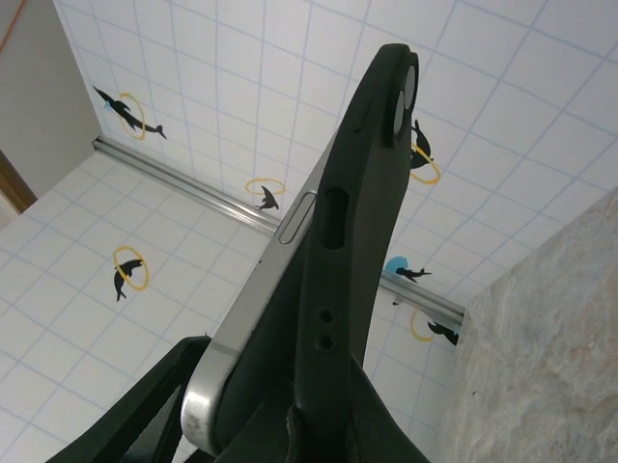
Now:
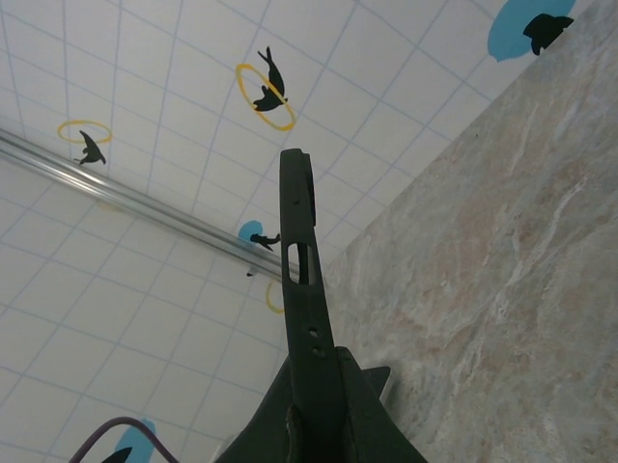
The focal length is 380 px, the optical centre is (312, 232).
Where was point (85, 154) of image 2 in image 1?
[264, 202]
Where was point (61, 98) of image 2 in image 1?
[250, 164]
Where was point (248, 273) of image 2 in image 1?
[394, 302]
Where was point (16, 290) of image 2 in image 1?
[220, 310]
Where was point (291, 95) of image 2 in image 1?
[436, 156]
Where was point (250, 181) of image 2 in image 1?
[397, 224]
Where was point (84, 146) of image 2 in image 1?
[263, 196]
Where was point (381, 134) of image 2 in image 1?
[527, 186]
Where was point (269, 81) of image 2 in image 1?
[417, 145]
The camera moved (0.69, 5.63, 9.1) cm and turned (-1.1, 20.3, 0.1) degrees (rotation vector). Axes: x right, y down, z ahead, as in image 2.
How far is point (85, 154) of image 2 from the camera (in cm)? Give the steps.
Same point in image 1: (264, 202)
Lens distortion: small
Corrected for the turn = (264, 202) rotated by (1.1, -20.3, -0.1) degrees = (114, 191)
Disparity in y = 191 - 154 = 37 px
Pixels from centre = 191 - 232 = -41 px
Depth = (focal length · move down - pixels from centre · move ahead) / disparity = (380 · 5.63 - (-41) · 9.1) / 37 = (2139.4 - (-373.1)) / 37 = 2512.5 / 37 = 67.9 cm
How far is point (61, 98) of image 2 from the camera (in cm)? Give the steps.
Same point in image 1: (250, 164)
Lens distortion: small
Corrected for the turn = (250, 164) rotated by (1.1, -20.3, -0.1) degrees = (96, 147)
Disparity in y = 147 - 98 = 49 px
Pixels from centre = 147 - 232 = -85 px
Depth = (focal length · move down - pixels from centre · move ahead) / disparity = (380 · 5.63 - (-85) · 9.1) / 49 = (2139.4 - (-773.5)) / 49 = 2912.9 / 49 = 59.4 cm
